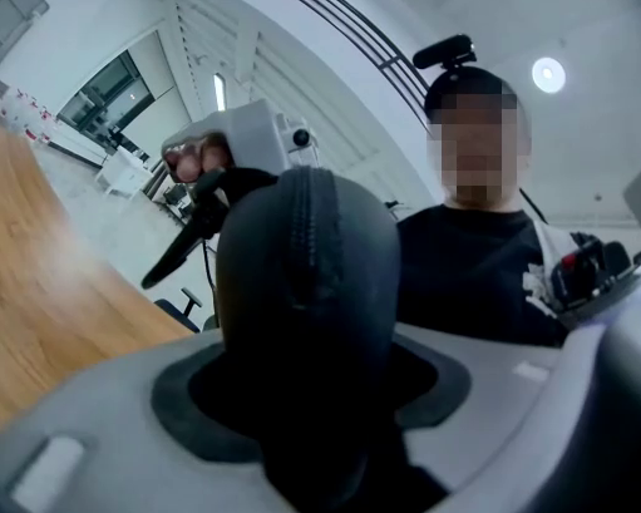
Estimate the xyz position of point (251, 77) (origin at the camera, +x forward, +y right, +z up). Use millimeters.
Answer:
(1534, -789, 2073)

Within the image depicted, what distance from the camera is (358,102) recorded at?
119.0 cm

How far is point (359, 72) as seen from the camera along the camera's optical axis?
42.75 inches

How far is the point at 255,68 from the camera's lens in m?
1.412

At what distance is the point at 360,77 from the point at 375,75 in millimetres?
173

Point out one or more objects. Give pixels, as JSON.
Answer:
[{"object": "dark glasses case", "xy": [301, 277]}, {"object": "zipper", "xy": [301, 220]}]

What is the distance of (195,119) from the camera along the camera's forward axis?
128.59 inches

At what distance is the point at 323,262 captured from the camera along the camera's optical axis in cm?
5.9

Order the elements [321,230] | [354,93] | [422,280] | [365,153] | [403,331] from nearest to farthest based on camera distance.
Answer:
[321,230] < [403,331] < [422,280] < [354,93] < [365,153]

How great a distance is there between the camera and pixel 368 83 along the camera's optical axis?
1.131 metres

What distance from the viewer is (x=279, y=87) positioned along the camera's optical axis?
154.5cm

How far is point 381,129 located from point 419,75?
1045 millimetres

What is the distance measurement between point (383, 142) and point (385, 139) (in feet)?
0.156

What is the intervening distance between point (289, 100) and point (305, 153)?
88.77 inches

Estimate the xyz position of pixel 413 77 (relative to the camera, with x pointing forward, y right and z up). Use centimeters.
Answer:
(134.6, 101.3, 181.7)

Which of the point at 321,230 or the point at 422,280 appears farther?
the point at 422,280

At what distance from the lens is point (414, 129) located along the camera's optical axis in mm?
1360

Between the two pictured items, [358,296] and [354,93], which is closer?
[358,296]
